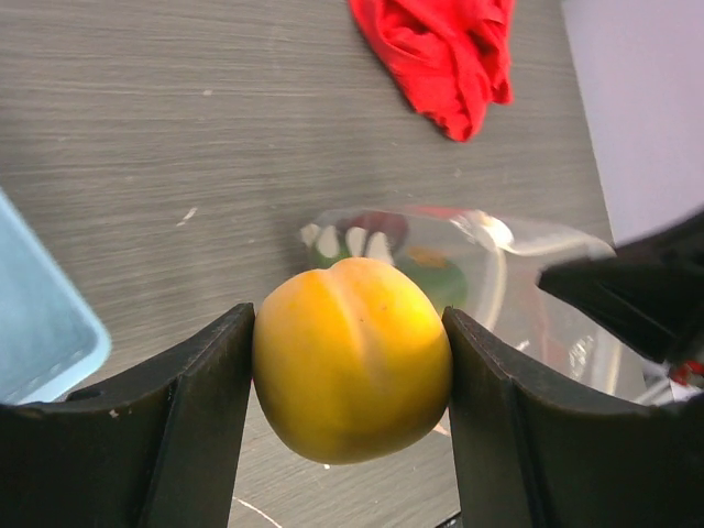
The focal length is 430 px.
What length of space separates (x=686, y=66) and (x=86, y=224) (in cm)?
82.4

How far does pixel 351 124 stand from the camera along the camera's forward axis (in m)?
0.48

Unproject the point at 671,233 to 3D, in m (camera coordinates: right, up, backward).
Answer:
(0.164, 0.017, -0.219)

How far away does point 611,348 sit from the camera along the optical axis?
0.887ft

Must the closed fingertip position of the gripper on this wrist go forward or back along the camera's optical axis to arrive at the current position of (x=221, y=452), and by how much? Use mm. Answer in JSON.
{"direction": "back", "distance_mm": 42}

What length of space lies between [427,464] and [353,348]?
1.411ft

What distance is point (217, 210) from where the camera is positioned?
1.305 ft

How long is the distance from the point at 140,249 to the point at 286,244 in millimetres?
132

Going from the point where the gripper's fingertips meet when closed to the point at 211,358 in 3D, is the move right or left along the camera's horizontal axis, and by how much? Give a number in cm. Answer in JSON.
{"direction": "left", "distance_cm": 3.0}

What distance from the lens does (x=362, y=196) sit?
481 mm

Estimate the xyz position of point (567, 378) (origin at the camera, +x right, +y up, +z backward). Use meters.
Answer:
(0.042, -0.022, -0.085)

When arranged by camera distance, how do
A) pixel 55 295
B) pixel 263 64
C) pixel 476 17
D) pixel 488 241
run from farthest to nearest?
pixel 476 17 > pixel 263 64 > pixel 55 295 > pixel 488 241

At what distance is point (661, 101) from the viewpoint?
0.68 metres

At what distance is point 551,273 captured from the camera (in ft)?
0.86

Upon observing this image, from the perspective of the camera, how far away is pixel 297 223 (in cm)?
43.7

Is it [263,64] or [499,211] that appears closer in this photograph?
[263,64]

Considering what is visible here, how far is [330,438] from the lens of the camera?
0.11m

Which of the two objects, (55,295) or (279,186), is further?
(279,186)

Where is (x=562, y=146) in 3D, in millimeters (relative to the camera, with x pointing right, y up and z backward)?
(338, 191, -688)

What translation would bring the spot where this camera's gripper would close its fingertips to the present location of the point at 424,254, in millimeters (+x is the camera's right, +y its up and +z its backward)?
(45, 24, -106)

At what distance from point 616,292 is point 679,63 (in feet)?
2.07

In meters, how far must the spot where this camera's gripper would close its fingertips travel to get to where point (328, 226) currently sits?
0.24

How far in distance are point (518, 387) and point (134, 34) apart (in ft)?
1.44

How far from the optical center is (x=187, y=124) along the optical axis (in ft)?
1.29

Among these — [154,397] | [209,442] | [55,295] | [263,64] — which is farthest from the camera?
[263,64]

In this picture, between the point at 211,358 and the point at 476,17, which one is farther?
the point at 476,17

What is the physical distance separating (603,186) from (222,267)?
2.174 feet
